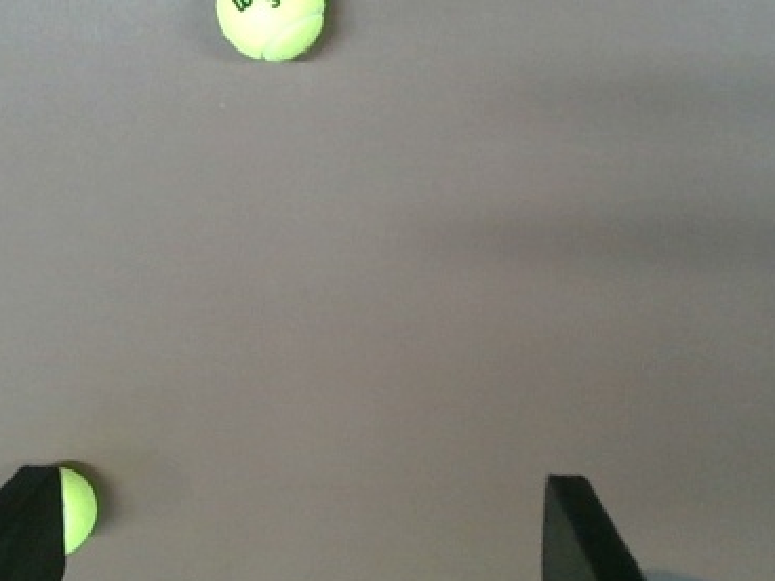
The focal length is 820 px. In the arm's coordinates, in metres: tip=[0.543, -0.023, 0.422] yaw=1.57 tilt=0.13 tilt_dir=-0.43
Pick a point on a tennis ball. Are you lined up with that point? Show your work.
Tennis ball: pixel (272, 1)
Spot straight below the gripper: (374, 173)
Offset right in the picture ≈ -0.058 m
Offset up in the picture ≈ 0.118 m
Picture right, in the arm's axes = (cos(yaw), sin(yaw)) = (cos(1.57), sin(1.57)) = (0.001, 1.000)
Picture up, in the arm's axes = (-sin(yaw), cos(yaw)) = (-1.000, 0.001)
Move = offset right × picture right + offset up × picture up = -0.058 × (0.001, 1.000) + 0.118 × (-1.000, 0.001) = (-0.118, -0.058) m
New position = tip + move = (0.543, -0.023) + (-0.118, -0.058) = (0.425, -0.081) m
Length of the move = √((-0.118)² + (-0.058)²) = 0.131 m
Lined up (within 0.02 m)? 0.131 ≥ 0.02, so no
